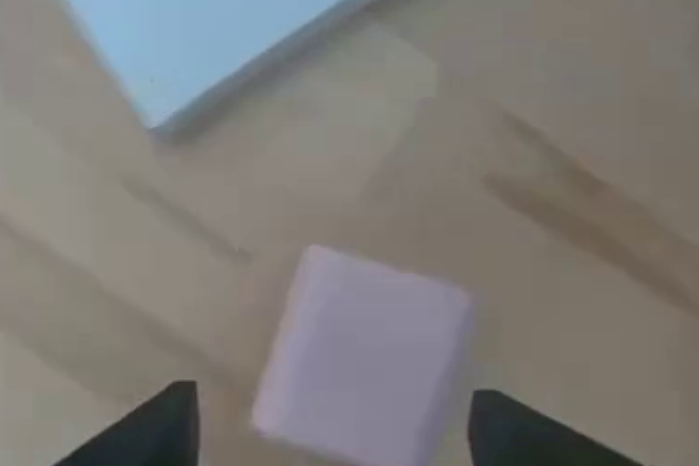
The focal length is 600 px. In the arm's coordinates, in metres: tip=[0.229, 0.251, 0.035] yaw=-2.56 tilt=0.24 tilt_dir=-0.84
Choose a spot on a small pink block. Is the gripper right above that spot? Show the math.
Small pink block: pixel (367, 347)
Spot straight below the gripper: (348, 378)
Gap right in the picture ≈ 0.004 m
Gap up in the picture ≈ 0.007 m
Picture right, in the arm's axes = (cos(yaw), sin(yaw)) = (cos(-2.56), sin(-2.56)) = (-0.836, -0.549)
Picture up, in the arm's axes = (-sin(yaw), cos(yaw)) = (0.549, -0.836)
Move = gap right * picture right + gap up * picture up = 0.004 * (-0.836, -0.549) + 0.007 * (0.549, -0.836) = (0.000, -0.008) m
Goal = tip + move = (0.229, 0.251) + (0.000, -0.008) = (0.229, 0.243) m
Length of the move = sqrt(0.000^2 + (-0.008)^2) = 0.008 m
Lined up (within 0.02 m)? 0.008 < 0.02, so yes
